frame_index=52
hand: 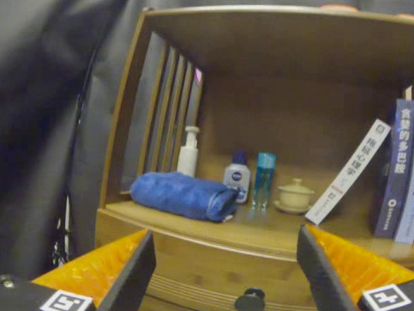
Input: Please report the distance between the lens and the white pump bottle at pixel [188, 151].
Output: Approximately 26.0 in
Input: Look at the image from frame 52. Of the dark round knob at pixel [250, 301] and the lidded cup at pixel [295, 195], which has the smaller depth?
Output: The dark round knob
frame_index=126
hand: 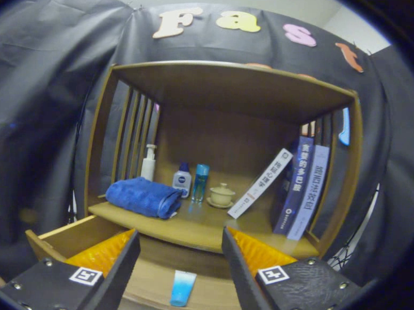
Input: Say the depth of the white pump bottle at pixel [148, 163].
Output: Approximately 22.0 in
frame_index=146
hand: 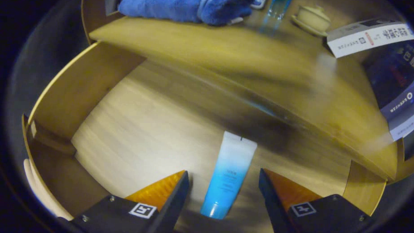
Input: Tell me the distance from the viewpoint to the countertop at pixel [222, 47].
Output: Approximately 4.4 in
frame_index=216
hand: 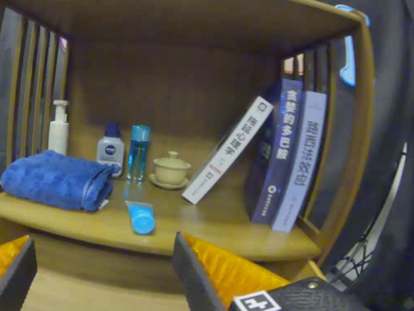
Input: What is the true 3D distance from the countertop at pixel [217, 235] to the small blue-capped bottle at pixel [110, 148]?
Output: Approximately 12.8 in
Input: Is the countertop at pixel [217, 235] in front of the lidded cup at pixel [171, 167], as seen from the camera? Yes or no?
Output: Yes
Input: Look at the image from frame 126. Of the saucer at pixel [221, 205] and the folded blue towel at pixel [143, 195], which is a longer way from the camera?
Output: The saucer
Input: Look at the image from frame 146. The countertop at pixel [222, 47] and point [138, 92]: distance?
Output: Approximately 6.6 in
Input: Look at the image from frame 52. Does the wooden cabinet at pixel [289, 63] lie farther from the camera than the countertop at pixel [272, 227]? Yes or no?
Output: Yes
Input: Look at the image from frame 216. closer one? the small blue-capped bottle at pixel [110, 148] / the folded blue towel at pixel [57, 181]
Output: The folded blue towel
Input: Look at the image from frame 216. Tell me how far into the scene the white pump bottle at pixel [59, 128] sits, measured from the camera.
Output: Approximately 20.2 in
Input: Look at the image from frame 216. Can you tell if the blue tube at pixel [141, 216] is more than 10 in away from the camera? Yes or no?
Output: Yes
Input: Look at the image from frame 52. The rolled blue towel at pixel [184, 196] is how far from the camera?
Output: Approximately 17.7 in
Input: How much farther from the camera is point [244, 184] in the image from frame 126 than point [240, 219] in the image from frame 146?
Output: 18.4 in
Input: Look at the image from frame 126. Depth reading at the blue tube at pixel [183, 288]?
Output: Approximately 9.6 in
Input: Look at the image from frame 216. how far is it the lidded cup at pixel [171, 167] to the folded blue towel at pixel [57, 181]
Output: Approximately 9.5 in
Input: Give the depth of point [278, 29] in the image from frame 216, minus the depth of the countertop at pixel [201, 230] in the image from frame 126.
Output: 2.8 in
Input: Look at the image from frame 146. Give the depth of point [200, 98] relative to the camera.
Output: Approximately 8.4 in
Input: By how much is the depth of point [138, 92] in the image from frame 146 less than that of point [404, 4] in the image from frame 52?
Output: 15.3 in
